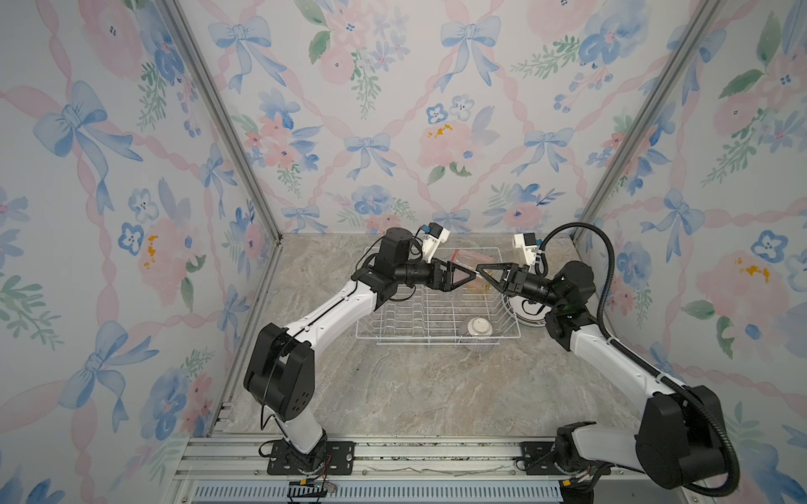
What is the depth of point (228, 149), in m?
0.945
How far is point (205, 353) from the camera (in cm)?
83.9
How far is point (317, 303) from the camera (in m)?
1.039
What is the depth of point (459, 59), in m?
0.809
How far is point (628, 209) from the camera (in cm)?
98.0
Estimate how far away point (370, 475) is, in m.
0.741
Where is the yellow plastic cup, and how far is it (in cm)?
(483, 288), 70.9 cm
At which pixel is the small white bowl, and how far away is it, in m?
(478, 326), 0.902 m
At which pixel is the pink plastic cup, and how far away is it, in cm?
(467, 258), 116.6 cm
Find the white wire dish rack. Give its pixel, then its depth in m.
(477, 307), 1.027 m
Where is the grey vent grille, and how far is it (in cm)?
(225, 492), 71.7 cm
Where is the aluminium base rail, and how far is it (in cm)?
(206, 458), 76.7 cm
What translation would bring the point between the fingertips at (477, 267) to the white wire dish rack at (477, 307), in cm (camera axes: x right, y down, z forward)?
6.9, 13.0, 31.0
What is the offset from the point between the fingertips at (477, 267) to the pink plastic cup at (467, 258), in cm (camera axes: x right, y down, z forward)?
6.2, -3.3, 44.8
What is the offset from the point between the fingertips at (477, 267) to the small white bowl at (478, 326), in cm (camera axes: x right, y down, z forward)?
4.3, 17.0, 18.4
